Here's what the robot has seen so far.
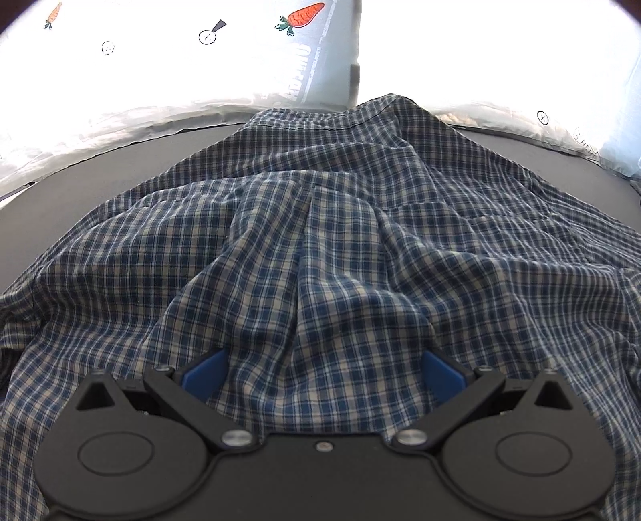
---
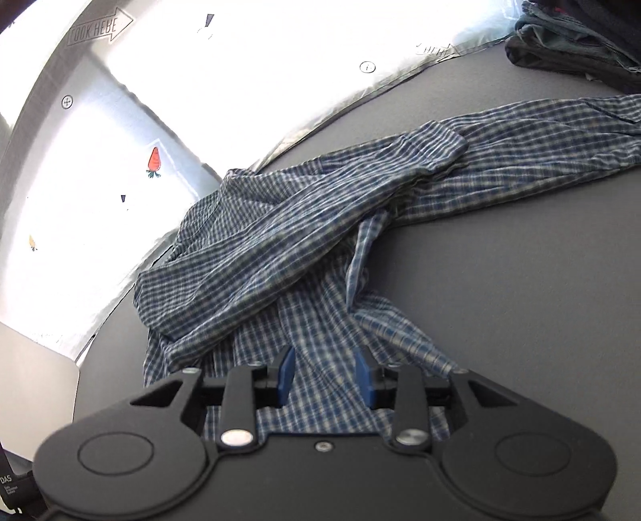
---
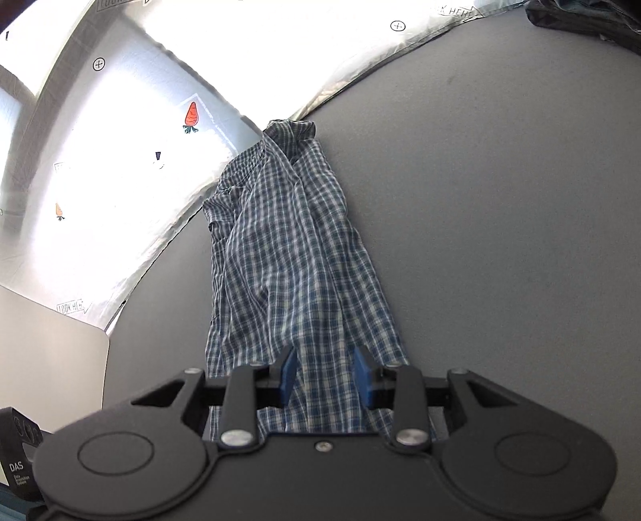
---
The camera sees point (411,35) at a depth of 16.7 inches.
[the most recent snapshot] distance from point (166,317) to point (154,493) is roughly 21.9 inches
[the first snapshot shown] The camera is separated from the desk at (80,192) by 11.5 inches.
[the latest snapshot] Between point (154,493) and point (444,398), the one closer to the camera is point (154,493).
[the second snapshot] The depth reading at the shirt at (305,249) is 10.7 inches.
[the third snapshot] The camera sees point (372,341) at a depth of 9.2 inches.
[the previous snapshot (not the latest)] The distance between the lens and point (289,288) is 11.4 inches.
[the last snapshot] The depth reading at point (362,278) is 10.7 inches.
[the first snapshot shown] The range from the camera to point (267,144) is 11.0 inches.
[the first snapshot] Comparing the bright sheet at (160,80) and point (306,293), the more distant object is the bright sheet at (160,80).
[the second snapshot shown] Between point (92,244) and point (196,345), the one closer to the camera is point (196,345).
